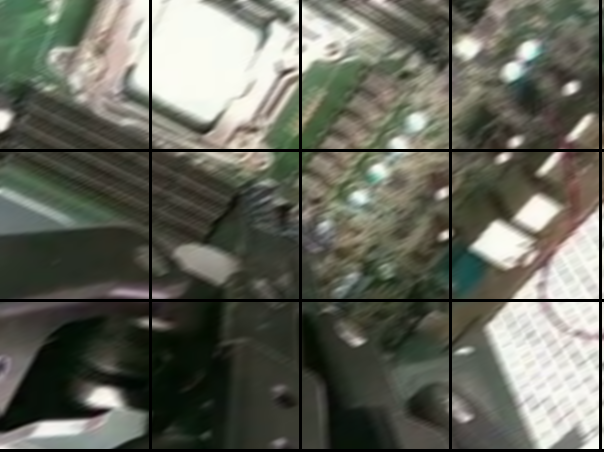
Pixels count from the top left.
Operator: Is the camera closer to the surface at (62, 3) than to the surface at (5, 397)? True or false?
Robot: False.
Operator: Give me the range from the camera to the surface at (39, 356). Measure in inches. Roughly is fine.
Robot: 4
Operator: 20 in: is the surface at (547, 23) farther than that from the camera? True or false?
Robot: False.
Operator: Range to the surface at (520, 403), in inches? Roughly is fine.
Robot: 12
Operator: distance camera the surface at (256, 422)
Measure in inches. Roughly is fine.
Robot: 3
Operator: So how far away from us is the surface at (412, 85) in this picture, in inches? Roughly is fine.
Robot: 13
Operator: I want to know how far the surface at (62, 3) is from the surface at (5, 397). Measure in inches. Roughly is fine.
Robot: 9
